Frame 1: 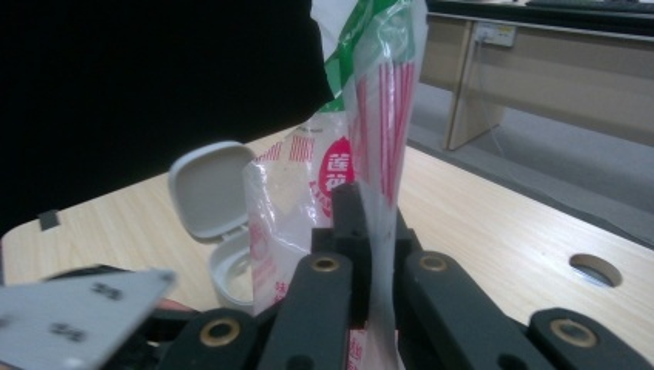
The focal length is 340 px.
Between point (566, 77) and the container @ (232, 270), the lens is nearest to the container @ (232, 270).
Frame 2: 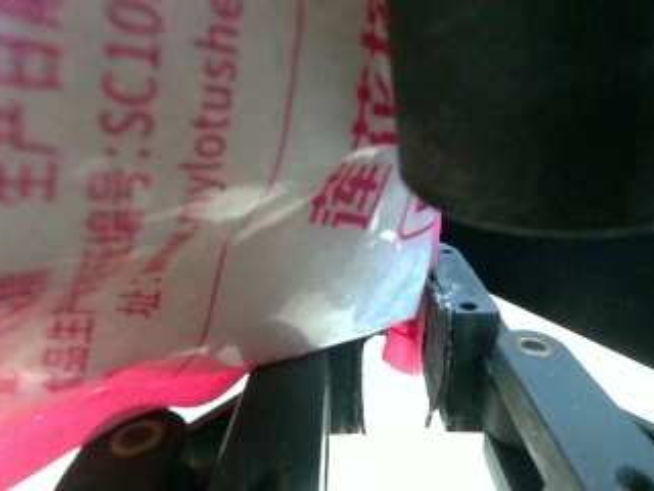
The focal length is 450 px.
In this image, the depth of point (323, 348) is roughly 3 inches.
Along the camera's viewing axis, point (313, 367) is 3 inches out.
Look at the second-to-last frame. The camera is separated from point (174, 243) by 17 inches.
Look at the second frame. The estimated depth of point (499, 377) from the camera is 3 inches.
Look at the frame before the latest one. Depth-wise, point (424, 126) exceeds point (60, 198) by 59 inches.
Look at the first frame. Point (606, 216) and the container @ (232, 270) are 69 inches apart.
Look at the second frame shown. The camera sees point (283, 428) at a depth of 2 inches.
